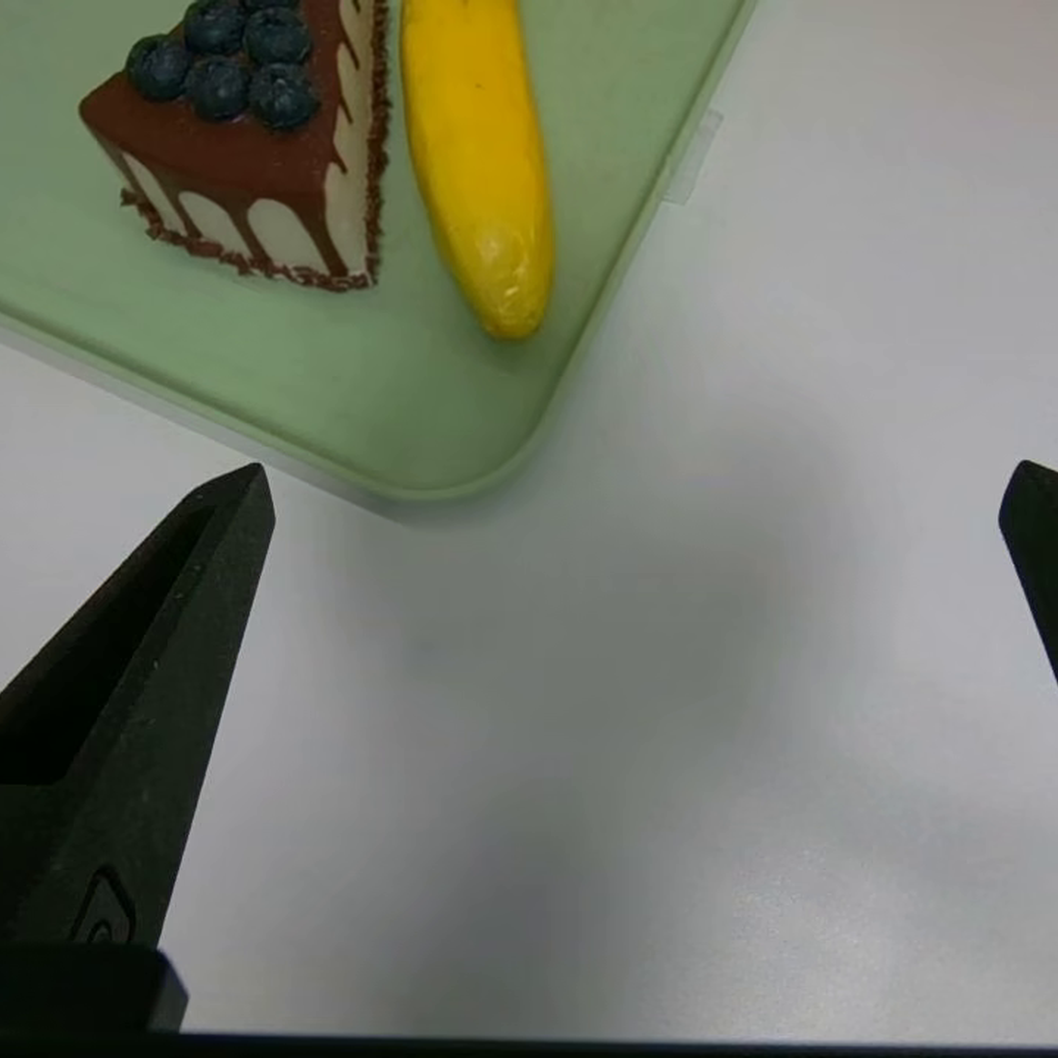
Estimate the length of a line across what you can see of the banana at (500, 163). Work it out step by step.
Real span ≈ 3.2 cm
Endpoints: (418, 178), (545, 155)
Apparent span = √((545 − 418)² + (178 − 155)²) = 129 px
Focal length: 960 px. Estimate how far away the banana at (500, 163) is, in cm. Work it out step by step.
Distance = focal length × real span ÷ apparent span = 960 × 3.2 ÷ 129 = 23.8 cm
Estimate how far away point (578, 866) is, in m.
0.229
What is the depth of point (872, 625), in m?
0.236
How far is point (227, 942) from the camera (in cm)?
23.1
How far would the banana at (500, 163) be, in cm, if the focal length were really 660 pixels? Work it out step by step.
Distance = focal length × real span ÷ apparent span = 660 × 3.2 ÷ 129 = 16.4 cm
